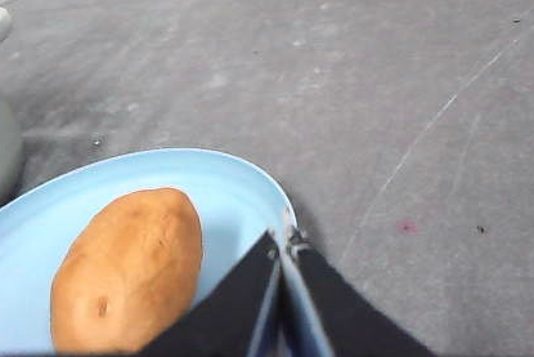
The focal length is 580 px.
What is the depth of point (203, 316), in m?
0.089
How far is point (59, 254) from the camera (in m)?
0.337
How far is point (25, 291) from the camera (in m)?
0.316
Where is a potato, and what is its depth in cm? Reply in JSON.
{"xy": [125, 280], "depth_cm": 24.1}
